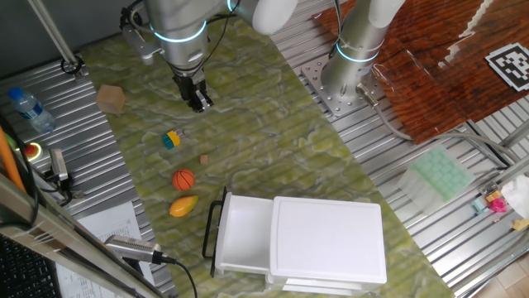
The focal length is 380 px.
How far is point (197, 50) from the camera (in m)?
0.72
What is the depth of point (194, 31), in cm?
67.6
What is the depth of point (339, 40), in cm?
108.0
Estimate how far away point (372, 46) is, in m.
1.03
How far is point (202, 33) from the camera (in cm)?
71.7
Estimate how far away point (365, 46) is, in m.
1.03
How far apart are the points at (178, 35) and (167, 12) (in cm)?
5.4
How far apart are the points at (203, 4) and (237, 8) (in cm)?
5.7
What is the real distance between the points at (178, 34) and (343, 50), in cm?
56.2
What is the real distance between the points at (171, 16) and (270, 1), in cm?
16.4
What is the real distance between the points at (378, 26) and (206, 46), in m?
0.47
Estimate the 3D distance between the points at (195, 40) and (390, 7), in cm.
49.3
